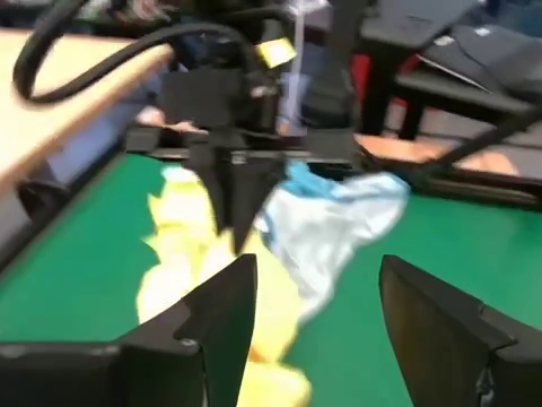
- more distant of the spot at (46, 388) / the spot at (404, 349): spot at (404, 349)
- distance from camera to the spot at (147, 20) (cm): 166.3
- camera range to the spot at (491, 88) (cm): 75.0
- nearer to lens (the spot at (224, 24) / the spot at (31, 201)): spot at (224, 24)
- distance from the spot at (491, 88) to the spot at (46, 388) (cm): 89.8
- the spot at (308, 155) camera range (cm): 26.5
